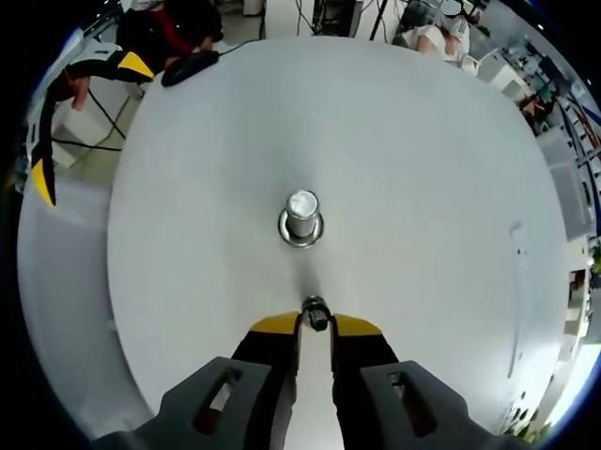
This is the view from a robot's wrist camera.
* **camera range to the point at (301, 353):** 0.151 m
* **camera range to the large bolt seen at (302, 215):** 0.108 m
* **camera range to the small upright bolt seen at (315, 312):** 0.129 m
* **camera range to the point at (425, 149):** 0.203 m
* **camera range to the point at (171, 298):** 0.154 m
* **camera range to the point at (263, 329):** 0.084 m
